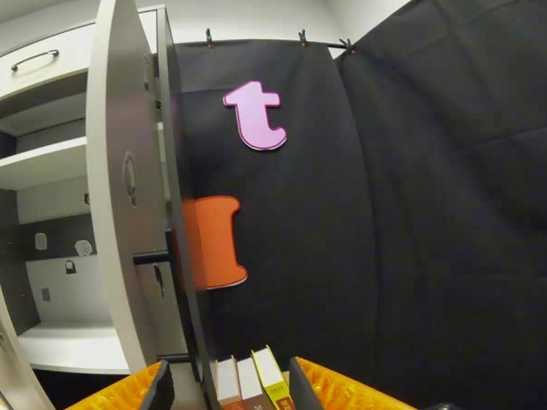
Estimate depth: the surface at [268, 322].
15.7 inches
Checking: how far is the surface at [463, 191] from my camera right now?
11.9 inches
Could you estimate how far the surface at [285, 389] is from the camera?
7.4 inches
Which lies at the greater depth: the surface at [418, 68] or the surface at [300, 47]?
The surface at [300, 47]
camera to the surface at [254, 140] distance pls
16.0 inches
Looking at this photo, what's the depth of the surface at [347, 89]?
17.7 inches
